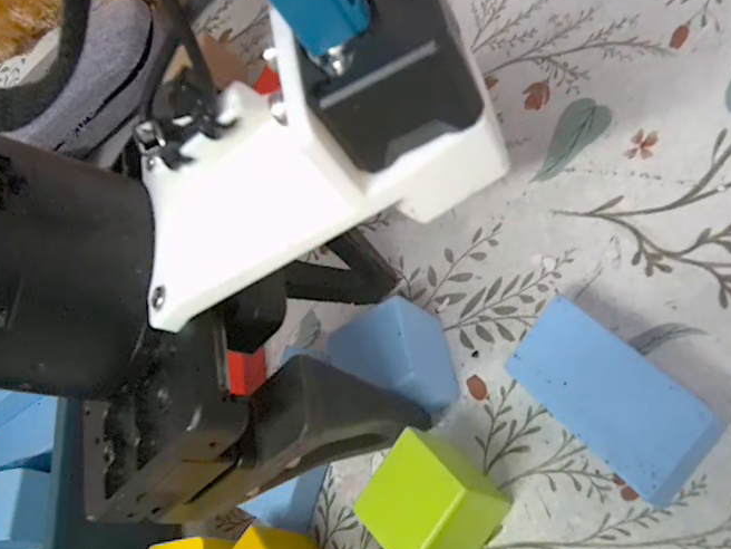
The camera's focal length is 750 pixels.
Question: Judge whether point column 136, row 45 lies more than 1000 mm away from the camera. Answer yes or no.
Answer: no

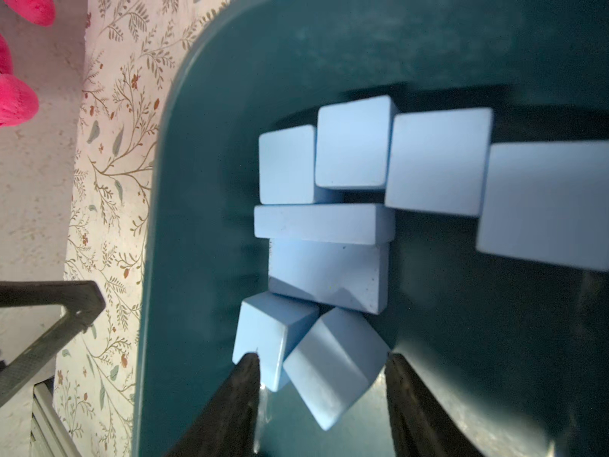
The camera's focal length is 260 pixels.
Question: Judge whether point column 402, row 346 lies more than 240 mm away from the camera. Answer yes or no.
Answer: no

